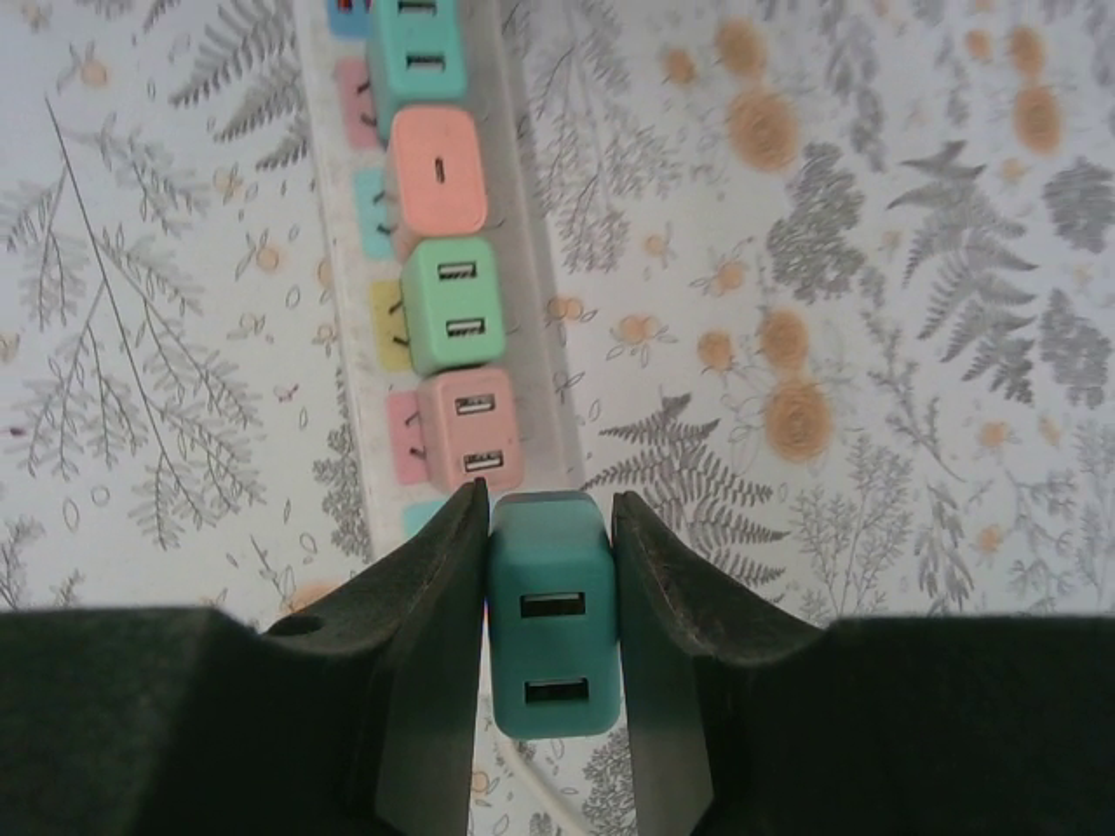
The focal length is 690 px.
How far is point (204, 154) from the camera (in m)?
0.264
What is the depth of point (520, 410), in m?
0.264
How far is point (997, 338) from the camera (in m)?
0.388
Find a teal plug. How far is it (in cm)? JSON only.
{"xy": [551, 570], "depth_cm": 12.4}
